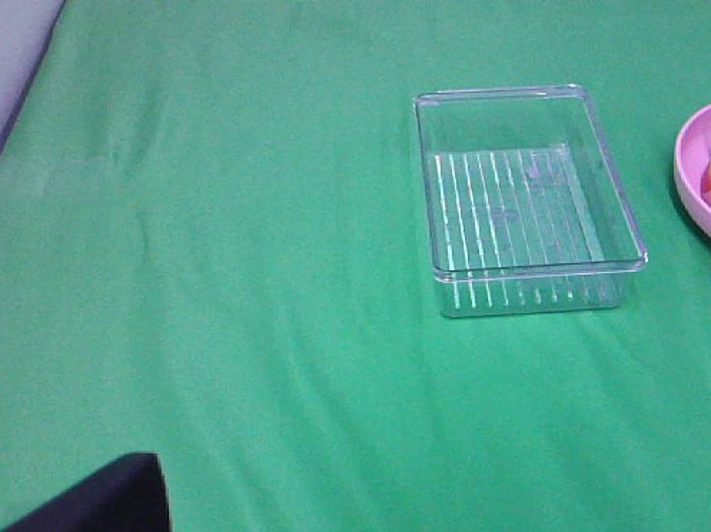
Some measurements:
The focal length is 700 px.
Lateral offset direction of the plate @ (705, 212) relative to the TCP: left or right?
right
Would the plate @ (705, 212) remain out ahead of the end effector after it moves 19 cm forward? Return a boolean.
true
